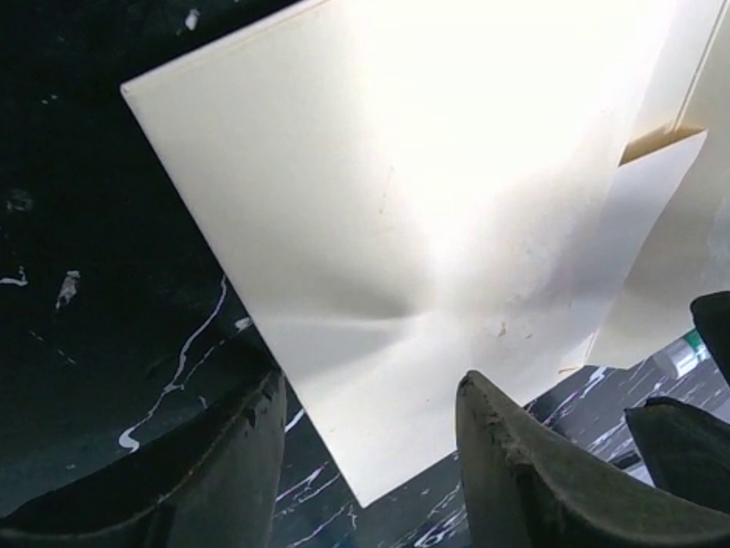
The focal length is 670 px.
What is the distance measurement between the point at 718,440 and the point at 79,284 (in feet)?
0.445

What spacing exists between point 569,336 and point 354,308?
0.119 meters

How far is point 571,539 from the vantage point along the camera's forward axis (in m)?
0.061

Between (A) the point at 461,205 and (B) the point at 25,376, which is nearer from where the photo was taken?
(B) the point at 25,376

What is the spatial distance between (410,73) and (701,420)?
0.108 meters

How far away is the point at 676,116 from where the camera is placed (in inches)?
6.04

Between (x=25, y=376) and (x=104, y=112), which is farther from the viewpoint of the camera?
(x=25, y=376)

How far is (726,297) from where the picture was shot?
0.613ft

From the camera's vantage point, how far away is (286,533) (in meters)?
0.241

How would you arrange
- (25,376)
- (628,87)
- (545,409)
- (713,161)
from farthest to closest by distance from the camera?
(545,409) > (713,161) > (628,87) > (25,376)

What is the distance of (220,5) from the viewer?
3.10 inches

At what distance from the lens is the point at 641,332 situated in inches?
9.54

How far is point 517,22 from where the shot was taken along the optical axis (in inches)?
4.04

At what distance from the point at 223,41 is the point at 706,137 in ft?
0.441

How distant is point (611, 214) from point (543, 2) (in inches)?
3.31

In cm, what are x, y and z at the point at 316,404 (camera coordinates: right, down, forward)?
(-1.2, 3.3, 16.9)

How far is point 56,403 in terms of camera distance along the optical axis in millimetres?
116

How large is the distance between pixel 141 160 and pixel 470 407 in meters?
0.070

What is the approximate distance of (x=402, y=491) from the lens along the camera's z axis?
284 mm

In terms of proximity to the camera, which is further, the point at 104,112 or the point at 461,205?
the point at 461,205

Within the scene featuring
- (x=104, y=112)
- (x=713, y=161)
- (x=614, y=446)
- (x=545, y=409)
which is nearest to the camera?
(x=104, y=112)

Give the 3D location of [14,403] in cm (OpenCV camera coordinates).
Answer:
(-5.8, 2.1, 11.1)

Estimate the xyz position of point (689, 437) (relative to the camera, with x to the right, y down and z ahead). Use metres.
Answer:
(0.074, 0.037, 0.149)
